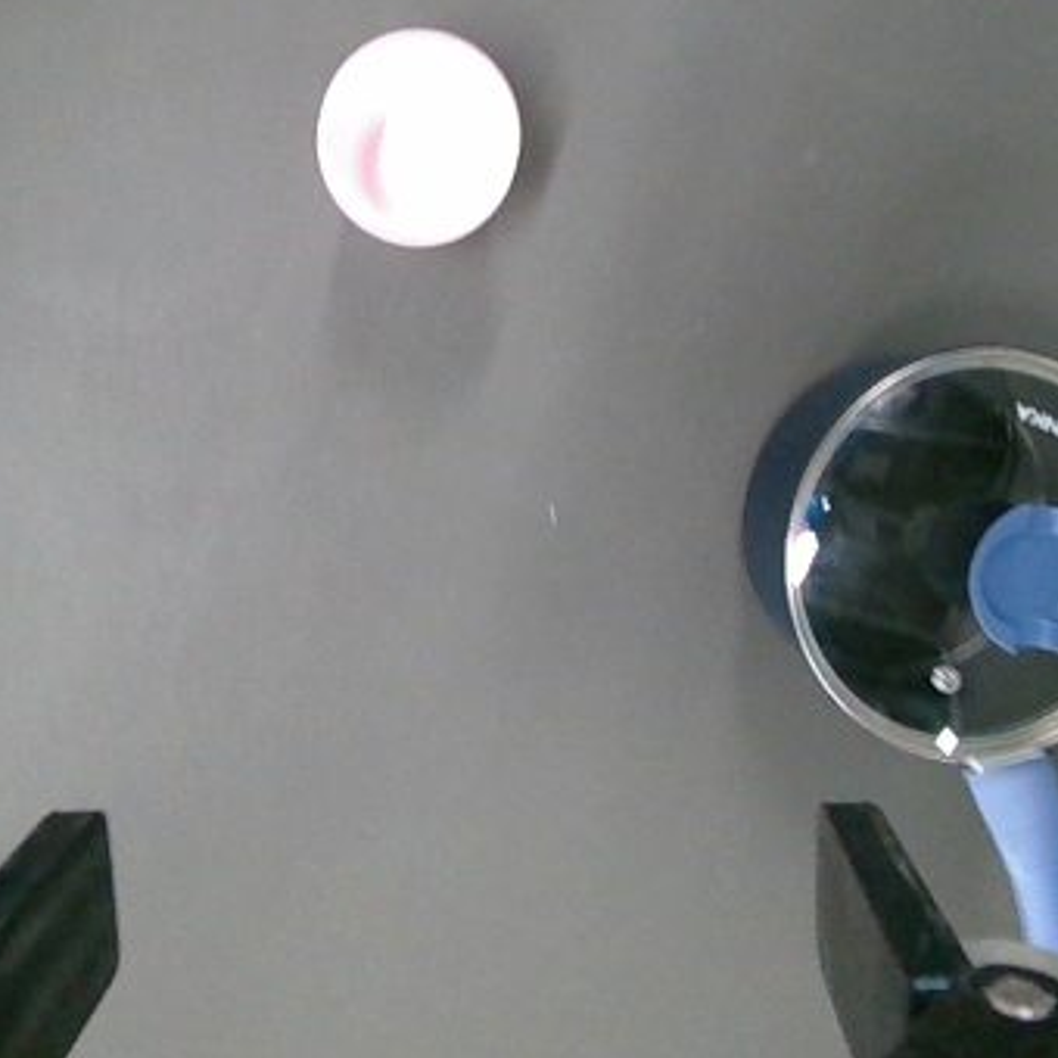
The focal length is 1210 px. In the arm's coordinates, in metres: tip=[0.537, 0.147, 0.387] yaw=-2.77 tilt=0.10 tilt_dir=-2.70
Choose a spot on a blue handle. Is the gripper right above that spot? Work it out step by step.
Blue handle: at (1022, 804)
Going straight down, the gripper lands at: (437, 500)
Gap right in the picture ≈ 0.239 m
Gap up in the picture ≈ -0.124 m
Picture right, in the arm's axes = (cos(yaw), sin(yaw)) = (cos(-2.77), sin(-2.77)) = (-0.932, -0.363)
Picture up, in the arm's axes = (-sin(yaw), cos(yaw)) = (0.363, -0.932)
Move = gap right × picture right + gap up × picture up = 0.239 × (-0.932, -0.363) + (-0.124) × (0.363, -0.932) = (-0.268, 0.029) m
New position = tip + move = (0.537, 0.147) + (-0.268, 0.029) = (0.269, 0.176) m
Distance to move = √((-0.268)² + 0.029²) = 0.270 m
Lined up (within 0.02 m)? 0.270 ≥ 0.02, so no
